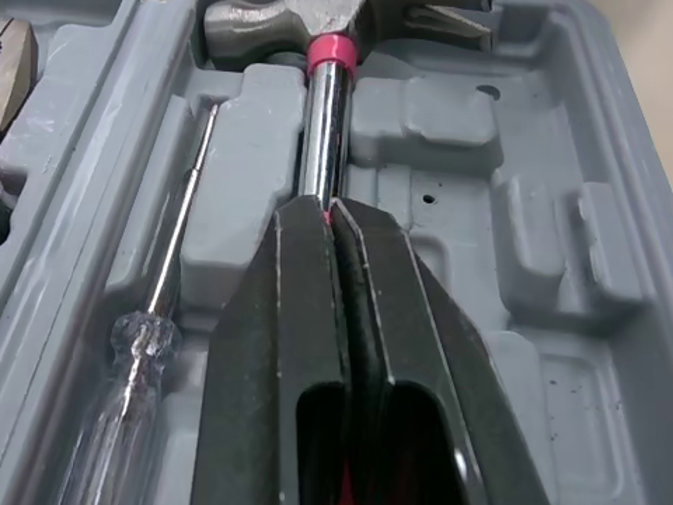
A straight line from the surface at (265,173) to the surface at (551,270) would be 62mm long.
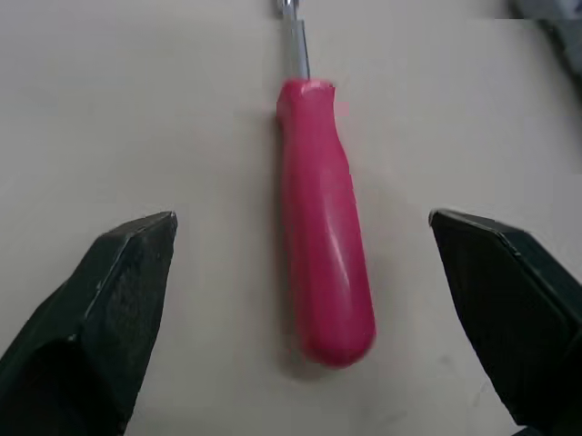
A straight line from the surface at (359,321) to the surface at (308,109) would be 68mm long.
